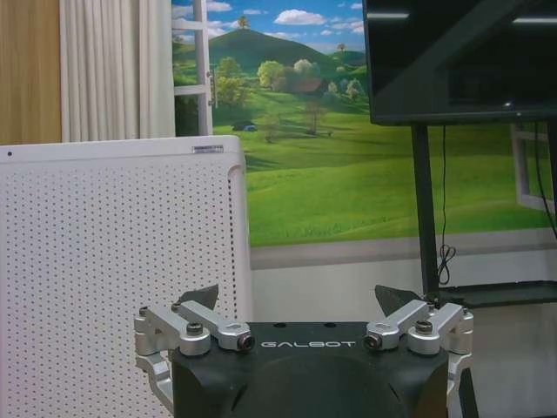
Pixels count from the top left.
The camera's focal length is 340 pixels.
Measured from the camera, the closer of pixel 124,396 and pixel 78,107 is pixel 124,396.
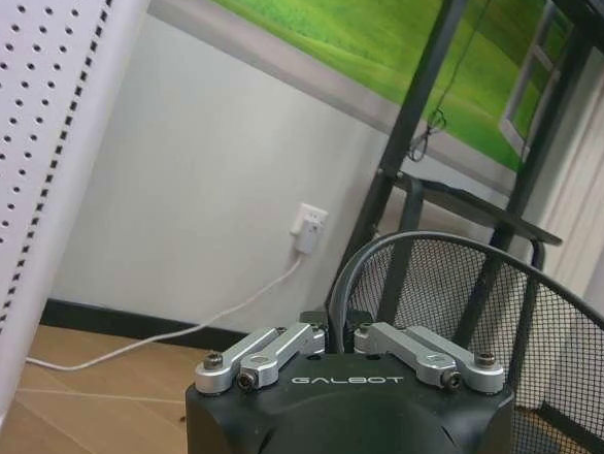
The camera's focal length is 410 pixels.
Measured from the camera, the closer of pixel 309,230 and pixel 539,141 is pixel 309,230.
